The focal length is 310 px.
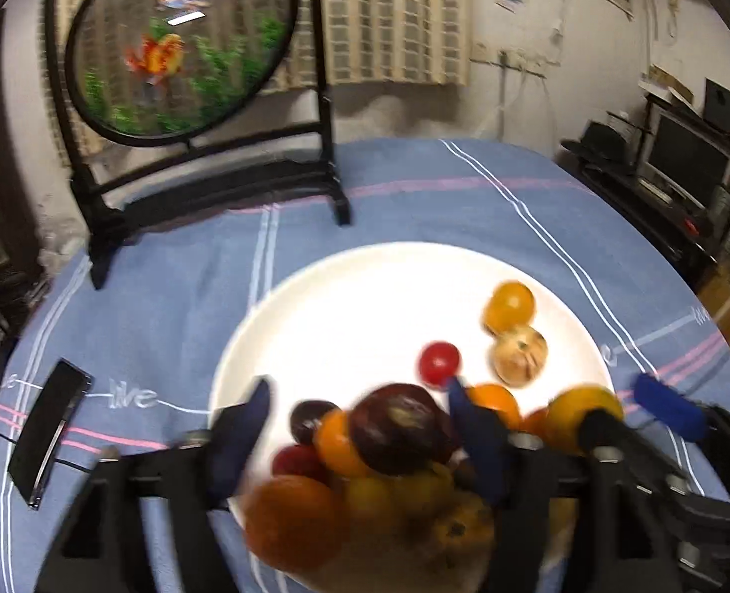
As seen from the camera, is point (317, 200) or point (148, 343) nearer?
point (148, 343)

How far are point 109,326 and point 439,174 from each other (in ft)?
1.503

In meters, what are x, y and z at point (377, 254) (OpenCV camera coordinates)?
(0.010, -0.034, 0.246)

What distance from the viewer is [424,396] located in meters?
0.123

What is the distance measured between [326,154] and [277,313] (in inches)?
9.14

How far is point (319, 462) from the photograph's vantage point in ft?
0.435

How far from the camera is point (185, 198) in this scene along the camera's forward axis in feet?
1.095

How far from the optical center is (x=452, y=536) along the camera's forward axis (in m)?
0.103

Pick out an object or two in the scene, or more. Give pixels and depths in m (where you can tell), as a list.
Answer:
- blue tablecloth (169, 283): 0.274 m
- round framed screen (179, 58)
- white plate (358, 283): 0.240 m

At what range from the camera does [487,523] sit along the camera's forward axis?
0.105m

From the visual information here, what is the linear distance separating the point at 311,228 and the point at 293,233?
22mm

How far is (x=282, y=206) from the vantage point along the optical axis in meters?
0.384

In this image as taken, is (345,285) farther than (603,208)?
No

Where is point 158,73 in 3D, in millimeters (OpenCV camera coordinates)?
(-232, -256, 217)

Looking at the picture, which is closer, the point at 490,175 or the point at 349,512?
the point at 349,512

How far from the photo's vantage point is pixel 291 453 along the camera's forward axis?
136 mm

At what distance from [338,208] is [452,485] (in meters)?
0.299

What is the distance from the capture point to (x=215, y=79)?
0.251 metres
